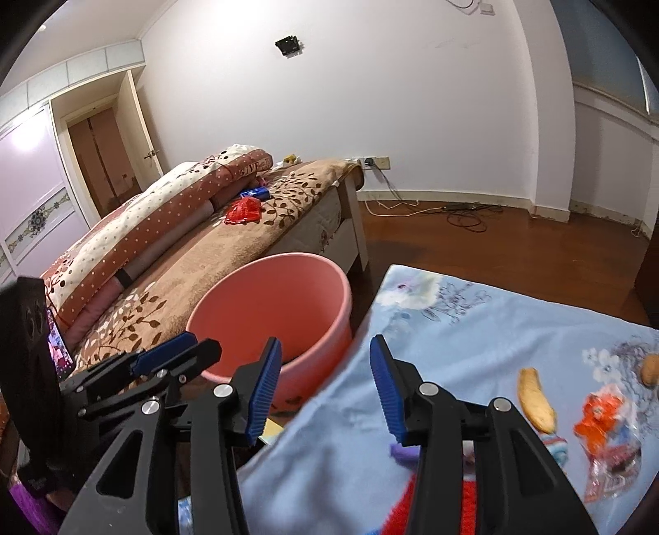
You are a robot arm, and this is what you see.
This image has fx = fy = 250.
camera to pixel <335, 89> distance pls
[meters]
1.305 m from the camera.
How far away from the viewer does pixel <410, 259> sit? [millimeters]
Roughly 1163 mm.
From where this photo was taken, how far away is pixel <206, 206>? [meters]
About 0.650 m.
